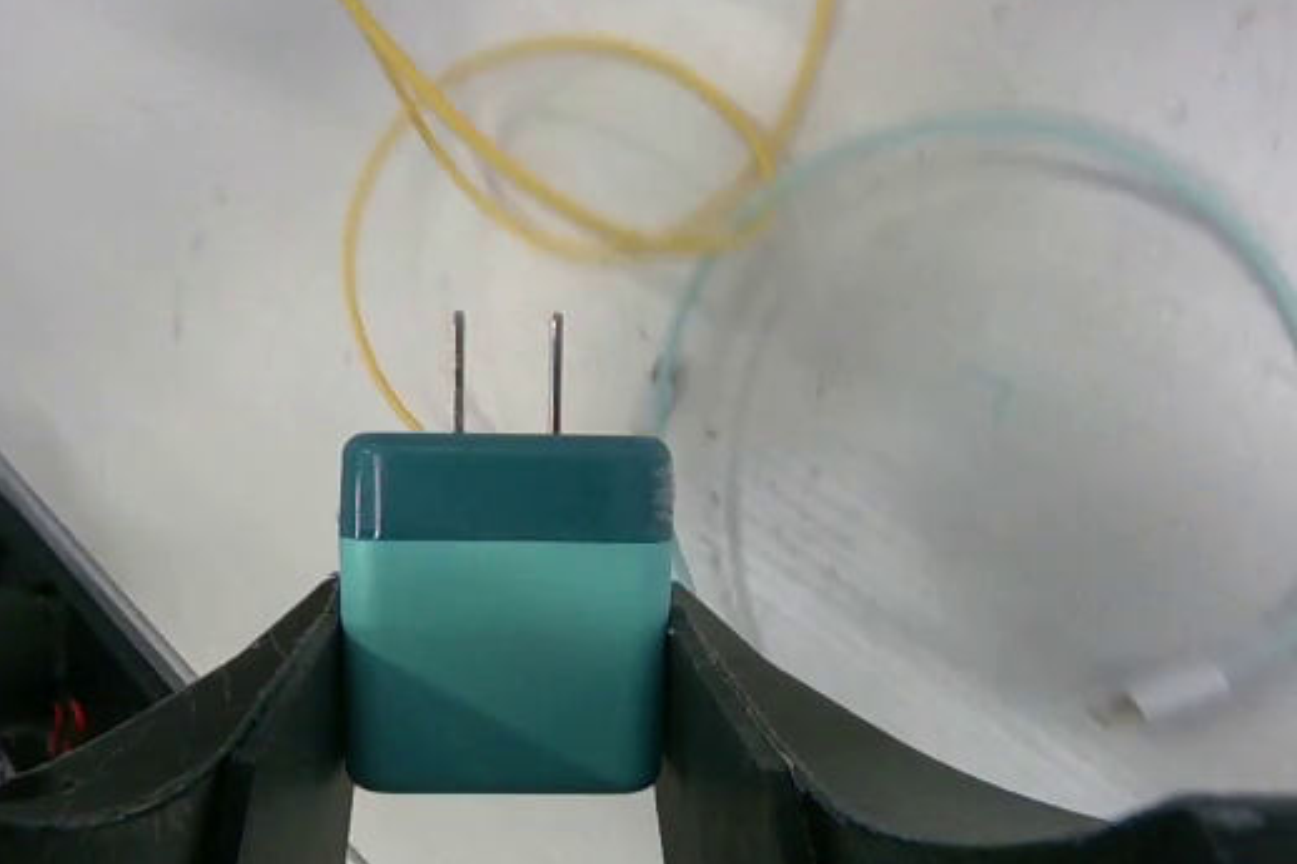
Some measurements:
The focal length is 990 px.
**Question:** Hey, how wide's the teal charger?
**Answer:** approximately 4.0 cm

**Question:** How far off is the teal charger from whoever took this picture?
**Answer:** approximately 12.0 cm

